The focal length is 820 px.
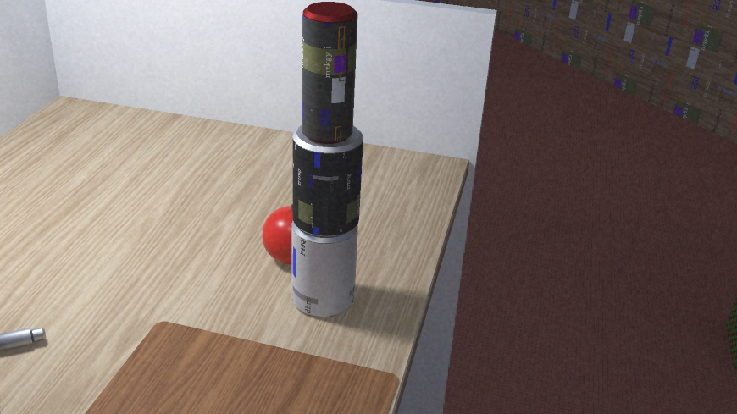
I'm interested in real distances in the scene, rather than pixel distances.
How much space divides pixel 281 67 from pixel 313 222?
0.482 meters

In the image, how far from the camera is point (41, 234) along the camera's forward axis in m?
1.061

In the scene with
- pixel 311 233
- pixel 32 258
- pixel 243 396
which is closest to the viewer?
pixel 243 396

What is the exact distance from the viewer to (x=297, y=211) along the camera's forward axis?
34.91 inches

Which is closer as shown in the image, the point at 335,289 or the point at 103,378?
the point at 103,378

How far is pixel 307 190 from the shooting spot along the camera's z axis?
33.90 inches

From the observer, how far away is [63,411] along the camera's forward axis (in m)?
0.806

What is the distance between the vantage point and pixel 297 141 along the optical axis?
0.847 m

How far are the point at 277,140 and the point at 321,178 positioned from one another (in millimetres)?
485

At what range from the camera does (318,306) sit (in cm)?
93.5

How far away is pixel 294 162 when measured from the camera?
0.864 meters

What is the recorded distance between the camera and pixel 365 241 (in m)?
1.085

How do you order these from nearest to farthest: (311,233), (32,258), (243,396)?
(243,396)
(311,233)
(32,258)

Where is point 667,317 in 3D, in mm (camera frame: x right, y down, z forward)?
(829, 308, 2286)

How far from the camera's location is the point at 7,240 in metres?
1.048

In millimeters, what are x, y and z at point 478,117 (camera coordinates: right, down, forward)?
(167, -137, 1255)

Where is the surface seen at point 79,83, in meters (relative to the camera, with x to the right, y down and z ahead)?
(-0.493, -0.211, 1.399)

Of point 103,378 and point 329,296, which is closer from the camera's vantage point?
point 103,378

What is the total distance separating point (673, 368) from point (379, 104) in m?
1.262

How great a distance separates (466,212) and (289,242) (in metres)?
0.439

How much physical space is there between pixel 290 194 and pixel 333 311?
0.929 feet

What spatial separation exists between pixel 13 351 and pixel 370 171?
1.877ft

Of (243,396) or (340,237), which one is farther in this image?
(340,237)
